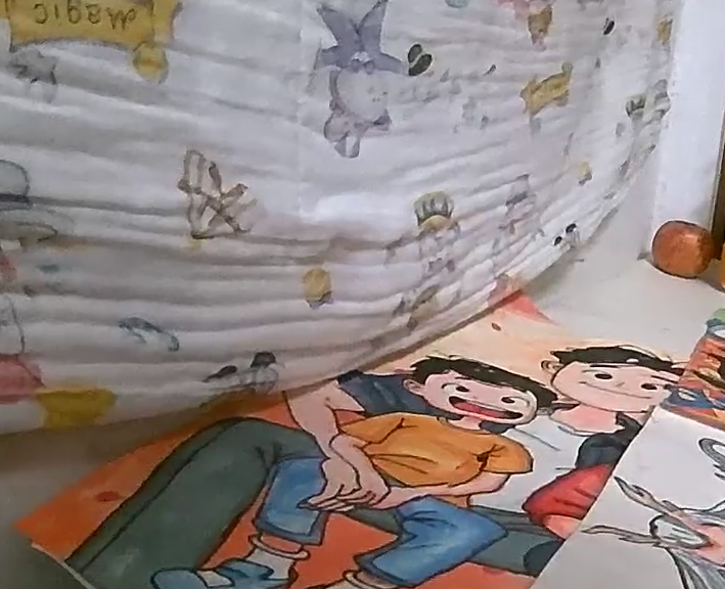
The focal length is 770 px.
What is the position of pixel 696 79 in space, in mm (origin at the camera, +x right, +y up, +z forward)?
(345, 247, 745)

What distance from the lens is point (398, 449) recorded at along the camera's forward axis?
292 mm

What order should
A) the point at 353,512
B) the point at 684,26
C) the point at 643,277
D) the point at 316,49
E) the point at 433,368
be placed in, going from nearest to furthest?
the point at 353,512 → the point at 316,49 → the point at 433,368 → the point at 643,277 → the point at 684,26

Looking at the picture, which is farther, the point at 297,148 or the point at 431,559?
the point at 297,148

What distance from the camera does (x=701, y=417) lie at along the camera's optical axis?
1.111 feet

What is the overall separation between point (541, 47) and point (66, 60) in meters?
0.29

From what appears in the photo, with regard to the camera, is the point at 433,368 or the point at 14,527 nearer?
the point at 14,527

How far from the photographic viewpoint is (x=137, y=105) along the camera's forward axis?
21.6 centimetres

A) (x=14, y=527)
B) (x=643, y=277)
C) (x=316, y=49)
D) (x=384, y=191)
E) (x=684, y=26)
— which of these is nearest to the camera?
(x=14, y=527)

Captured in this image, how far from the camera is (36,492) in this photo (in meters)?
0.23

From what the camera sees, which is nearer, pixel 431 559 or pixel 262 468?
pixel 431 559

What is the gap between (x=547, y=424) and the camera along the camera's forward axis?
1.097 ft

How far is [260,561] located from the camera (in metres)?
0.21

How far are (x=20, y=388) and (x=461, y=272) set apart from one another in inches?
9.63

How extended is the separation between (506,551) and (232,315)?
124mm

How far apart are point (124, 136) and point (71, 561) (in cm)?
12.2

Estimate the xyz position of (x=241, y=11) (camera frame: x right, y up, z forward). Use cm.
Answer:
(-4.3, 9.4, 23.7)

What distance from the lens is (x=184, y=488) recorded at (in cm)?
24.5

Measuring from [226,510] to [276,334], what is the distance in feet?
0.24

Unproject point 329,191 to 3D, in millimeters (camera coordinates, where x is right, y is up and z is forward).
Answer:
(-13, 39, 288)

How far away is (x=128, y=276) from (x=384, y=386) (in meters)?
0.16

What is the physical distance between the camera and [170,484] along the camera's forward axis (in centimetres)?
24.5

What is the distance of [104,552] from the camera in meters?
0.21
